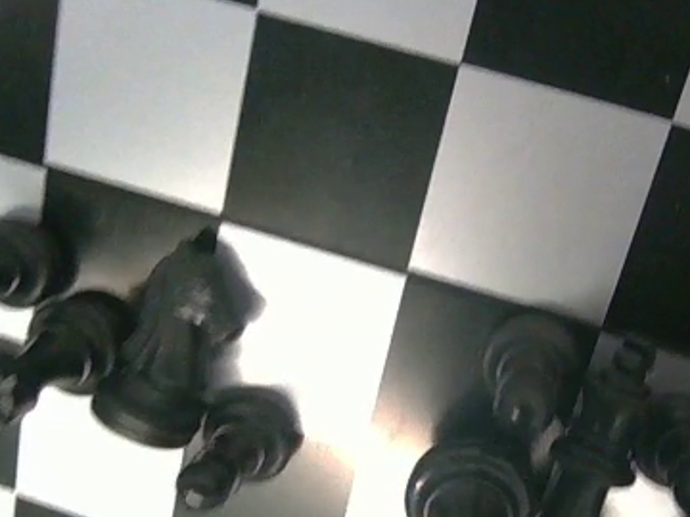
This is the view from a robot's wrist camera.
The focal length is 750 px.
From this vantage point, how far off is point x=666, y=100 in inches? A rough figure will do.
Approximately 4 in.

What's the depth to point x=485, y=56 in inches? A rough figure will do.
Approximately 4 in.

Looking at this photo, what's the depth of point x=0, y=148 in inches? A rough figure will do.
Approximately 5 in.

